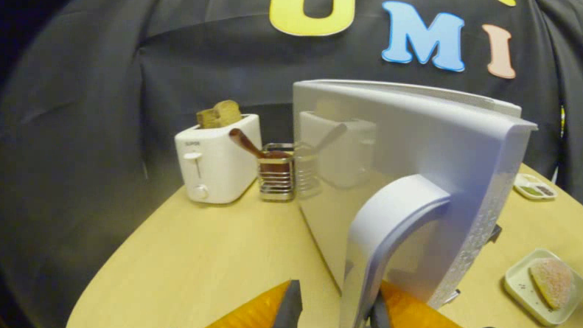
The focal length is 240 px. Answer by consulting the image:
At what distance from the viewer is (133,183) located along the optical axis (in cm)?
72.6

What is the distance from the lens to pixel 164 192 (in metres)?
0.905

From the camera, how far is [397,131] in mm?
114

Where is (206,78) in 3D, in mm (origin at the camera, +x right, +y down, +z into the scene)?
(-322, -356, 776)

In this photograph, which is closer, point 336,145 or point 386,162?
point 386,162

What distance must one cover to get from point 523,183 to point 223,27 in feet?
3.841

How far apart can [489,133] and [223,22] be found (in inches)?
36.67

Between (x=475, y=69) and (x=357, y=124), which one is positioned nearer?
(x=357, y=124)

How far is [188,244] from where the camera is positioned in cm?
35.9

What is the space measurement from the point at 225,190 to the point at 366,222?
41.7cm

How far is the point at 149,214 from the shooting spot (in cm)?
78.7

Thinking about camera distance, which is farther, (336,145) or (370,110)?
(336,145)

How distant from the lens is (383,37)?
72.0cm

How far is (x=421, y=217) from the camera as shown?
8.0 centimetres

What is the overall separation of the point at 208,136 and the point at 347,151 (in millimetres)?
327

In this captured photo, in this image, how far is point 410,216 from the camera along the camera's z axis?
8.0cm

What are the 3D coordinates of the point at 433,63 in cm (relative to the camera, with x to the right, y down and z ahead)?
(52.8, -47.4, 72.6)
